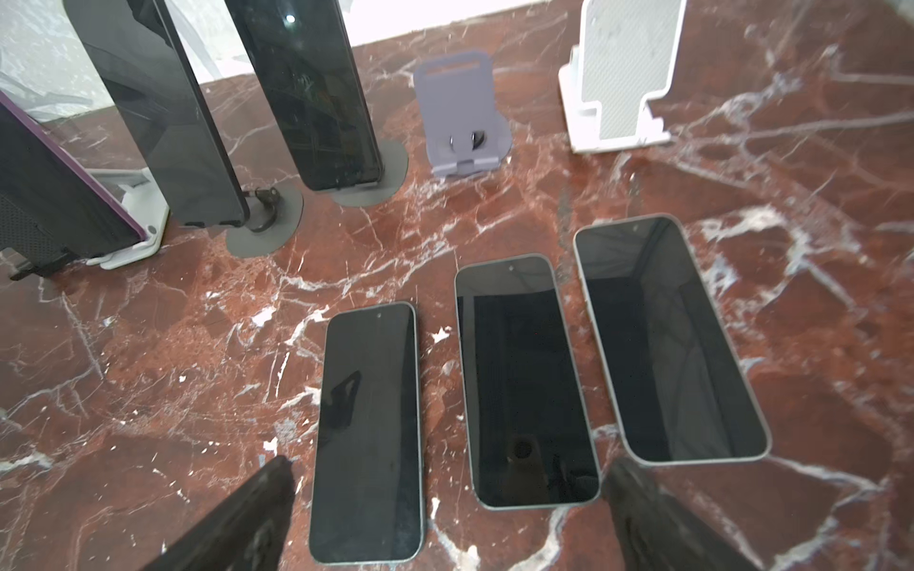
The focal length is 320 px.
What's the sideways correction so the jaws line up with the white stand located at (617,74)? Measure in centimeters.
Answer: From here, 13.1cm to the right.
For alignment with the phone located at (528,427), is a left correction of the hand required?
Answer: nope
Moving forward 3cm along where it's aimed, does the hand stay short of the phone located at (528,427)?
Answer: yep
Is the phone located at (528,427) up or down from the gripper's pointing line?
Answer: You'd move down.
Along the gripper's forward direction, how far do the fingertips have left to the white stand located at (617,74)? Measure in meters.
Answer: 0.216m forward.
